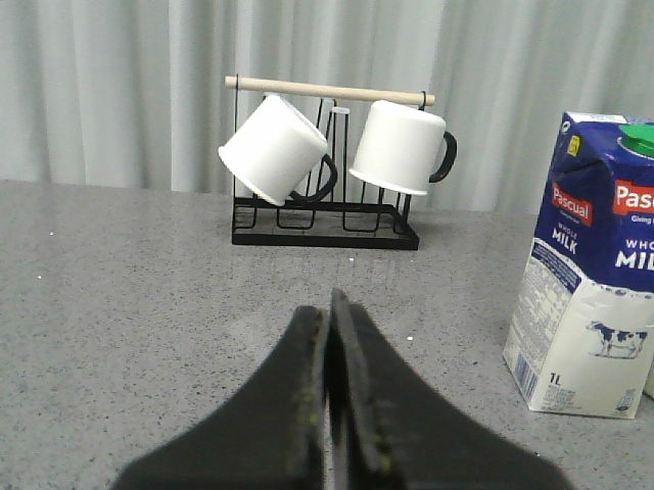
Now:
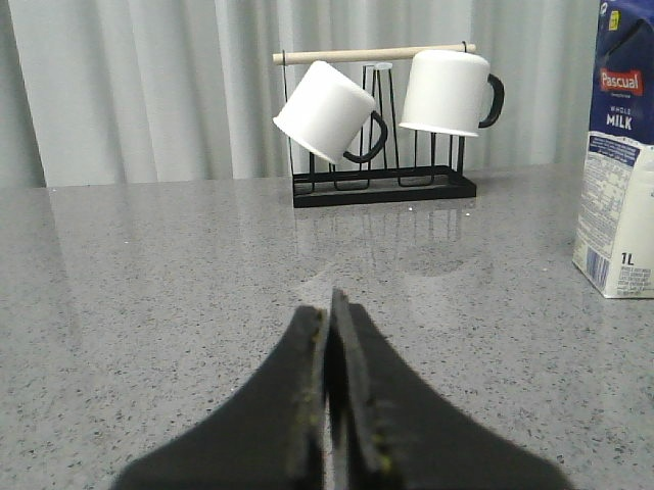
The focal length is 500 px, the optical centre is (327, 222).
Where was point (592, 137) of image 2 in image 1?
[536, 243]
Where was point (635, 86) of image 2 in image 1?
[584, 215]
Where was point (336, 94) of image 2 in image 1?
[287, 137]
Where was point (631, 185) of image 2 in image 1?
[567, 311]
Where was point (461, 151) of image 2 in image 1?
[408, 199]
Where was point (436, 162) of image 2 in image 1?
[384, 201]
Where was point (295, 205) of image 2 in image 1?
[234, 241]
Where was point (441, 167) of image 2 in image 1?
[388, 208]
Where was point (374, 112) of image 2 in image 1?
[325, 156]
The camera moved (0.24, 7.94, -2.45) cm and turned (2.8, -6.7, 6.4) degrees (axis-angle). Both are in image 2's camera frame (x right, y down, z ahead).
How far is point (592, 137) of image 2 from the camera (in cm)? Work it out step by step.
In image 1: (536, 243)
Lens distortion: small
With the camera's turn undone = (536, 243) rotated by (-2.8, 6.7, -6.4) degrees = (612, 241)
Parallax in y = 241 - 137 = 104 px
Pixels from centre = 241 - 222 = 19 px
Depth = (focal length * move down - pixels from centre * move ahead) / parallax = (500 * 7.94 - 19 * (-2.45)) / 104 = (3970 - (-46.55)) / 104 = 4016.55 / 104 = 38.6 cm
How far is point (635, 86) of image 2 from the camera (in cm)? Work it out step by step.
In image 1: (584, 215)
Lens distortion: small
With the camera's turn undone = (584, 215) rotated by (-2.8, 6.7, -6.4) degrees = (661, 206)
Parallax in y = 206 - 86 = 120 px
Pixels from centre = 206 - 222 = -16 px
Depth = (focal length * move down - pixels from centre * move ahead) / parallax = (500 * 7.94 - (-16) * (-2.45)) / 120 = (3970 - 39.2) / 120 = 3930.8 / 120 = 32.8 cm
